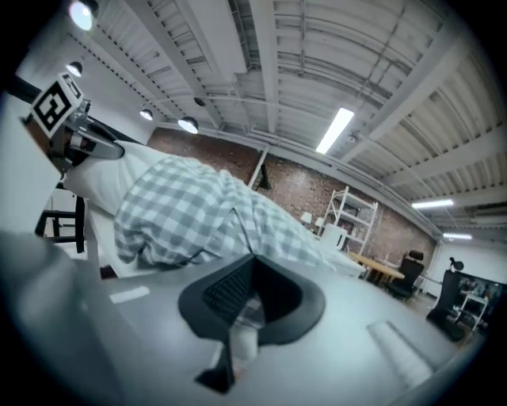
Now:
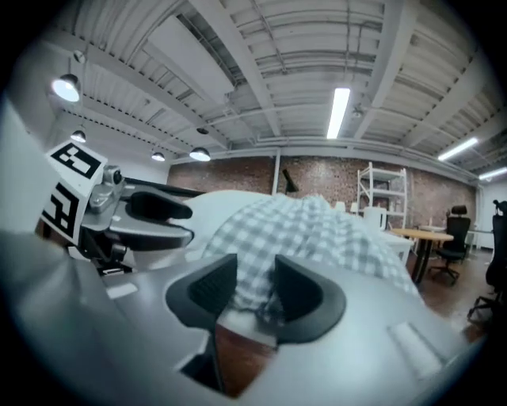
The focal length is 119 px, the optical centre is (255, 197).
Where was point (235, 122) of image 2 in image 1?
[235, 105]
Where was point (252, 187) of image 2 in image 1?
[230, 174]
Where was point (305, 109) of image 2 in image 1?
[306, 117]
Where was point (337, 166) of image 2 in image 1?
[317, 180]
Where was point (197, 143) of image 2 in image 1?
[190, 112]
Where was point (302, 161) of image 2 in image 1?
[286, 164]
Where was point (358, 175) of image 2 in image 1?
[332, 194]
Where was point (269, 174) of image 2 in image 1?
[251, 167]
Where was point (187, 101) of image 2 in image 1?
[196, 67]
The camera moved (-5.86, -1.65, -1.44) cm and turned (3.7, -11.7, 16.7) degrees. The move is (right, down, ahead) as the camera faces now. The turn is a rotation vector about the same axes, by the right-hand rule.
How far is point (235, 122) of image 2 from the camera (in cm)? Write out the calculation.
In image 1: (235, 105)
Lens distortion: too large to triangulate
Depth by eye ≈ 239.8 cm
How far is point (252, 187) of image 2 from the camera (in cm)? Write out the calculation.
In image 1: (230, 174)
Lens distortion: small
Without the rotation = (230, 174) rotated by (-3.7, 11.7, -16.7) degrees = (250, 187)
Disparity in x = 250 − 252 = -2 px, too small to triangulate
Depth by eye ≈ 347.7 cm
